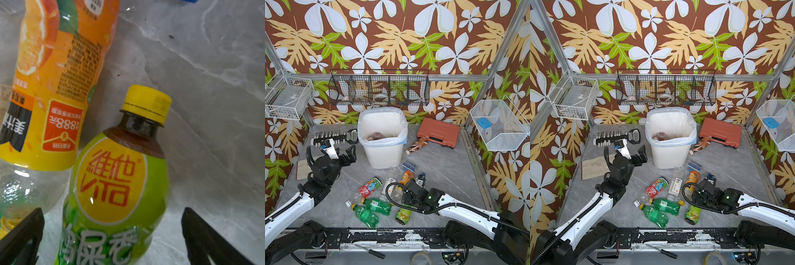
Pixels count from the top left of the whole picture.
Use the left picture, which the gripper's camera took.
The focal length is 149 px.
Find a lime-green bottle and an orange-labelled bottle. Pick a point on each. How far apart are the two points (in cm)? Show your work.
Lime-green bottle: pixel (117, 183), depth ≈ 7.9 cm
Orange-labelled bottle: pixel (55, 92), depth ≈ 9.6 cm
Difference in the image plane ≈ 6.3 cm
Depth difference = 9.6 - 7.9 = 1.7 cm
Total distance = √(difference in the image plane² + depth difference²) = √(6.3² + 1.7²) = 6.5 cm
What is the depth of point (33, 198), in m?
0.107
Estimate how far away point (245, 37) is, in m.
0.113
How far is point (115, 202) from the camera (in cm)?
7.8
